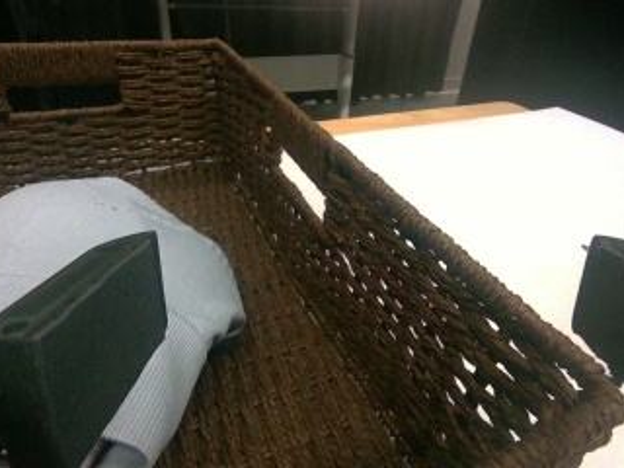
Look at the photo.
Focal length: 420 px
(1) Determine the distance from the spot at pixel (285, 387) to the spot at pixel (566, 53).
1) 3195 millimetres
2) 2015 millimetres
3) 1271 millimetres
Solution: 3) 1271 millimetres
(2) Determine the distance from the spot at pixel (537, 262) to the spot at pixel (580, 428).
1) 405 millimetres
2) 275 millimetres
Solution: 2) 275 millimetres
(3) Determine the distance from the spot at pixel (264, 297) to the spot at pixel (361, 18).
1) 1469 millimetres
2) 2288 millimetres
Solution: 2) 2288 millimetres
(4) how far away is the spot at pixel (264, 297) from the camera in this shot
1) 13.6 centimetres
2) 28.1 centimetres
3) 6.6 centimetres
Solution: 2) 28.1 centimetres
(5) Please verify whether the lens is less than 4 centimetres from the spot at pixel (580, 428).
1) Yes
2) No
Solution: 2) No
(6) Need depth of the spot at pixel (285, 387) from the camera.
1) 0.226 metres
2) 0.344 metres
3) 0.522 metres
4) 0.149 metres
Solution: 1) 0.226 metres
